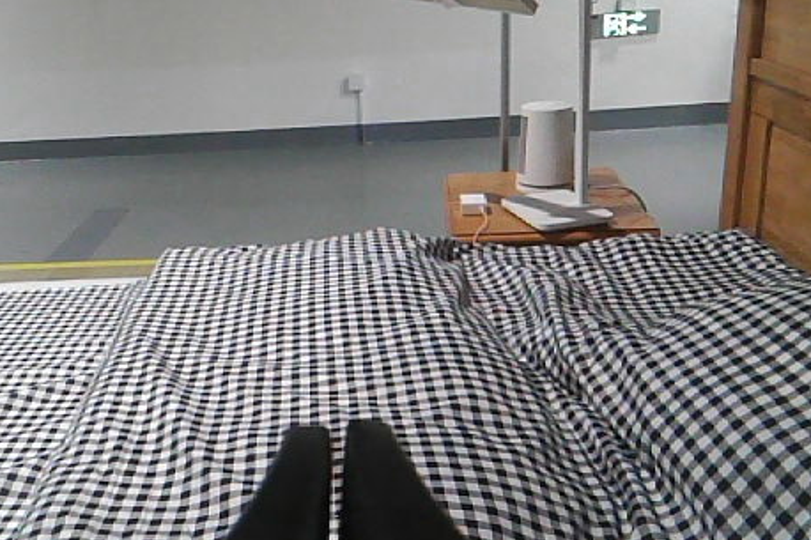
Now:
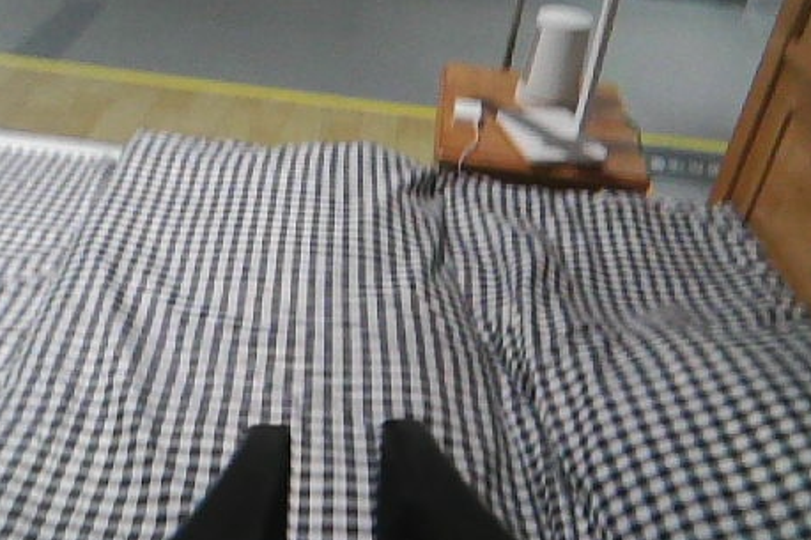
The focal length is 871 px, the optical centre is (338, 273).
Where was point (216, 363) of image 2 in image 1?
[262, 395]
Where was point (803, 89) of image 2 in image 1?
[774, 95]
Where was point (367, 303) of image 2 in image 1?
[400, 332]
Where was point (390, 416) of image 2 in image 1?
[437, 411]
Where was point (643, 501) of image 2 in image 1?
[702, 431]
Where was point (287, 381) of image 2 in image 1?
[332, 398]
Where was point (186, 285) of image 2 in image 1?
[226, 345]
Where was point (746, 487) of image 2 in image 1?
[798, 390]
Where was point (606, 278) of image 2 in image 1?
[631, 297]
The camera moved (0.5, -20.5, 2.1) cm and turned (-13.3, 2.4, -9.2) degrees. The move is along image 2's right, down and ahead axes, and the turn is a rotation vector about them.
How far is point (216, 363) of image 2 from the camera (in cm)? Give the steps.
Same point in image 1: (262, 395)
Lens distortion: small
With the camera's turn undone = (262, 395) rotated by (13.3, -2.4, 9.2) degrees = (223, 176)
Parallax in y = 176 - 363 = -187 px
Pixels from centre = 176 - 273 = -97 px
Depth = (focal length * move down - pixels from centre * move ahead) / parallax = (871 * (-20.5) - (-97) * 2.1) / (-187) = (-17855.5 - (-203.7)) / (-187) = -17651.8 / (-187) = 94.4 cm
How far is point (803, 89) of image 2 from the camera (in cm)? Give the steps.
Same point in image 1: (774, 95)
Lens distortion: small
With the camera's turn undone = (774, 95) rotated by (13.3, -2.4, 9.2) degrees = (797, -47)
Parallax in y = -47 - 89 = -136 px
Pixels from centre = -47 - 273 = -320 px
Depth = (focal length * move down - pixels from centre * move ahead) / parallax = (871 * (-20.5) - (-320) * 2.1) / (-136) = (-17855.5 - (-672)) / (-136) = -17183.5 / (-136) = 126.3 cm
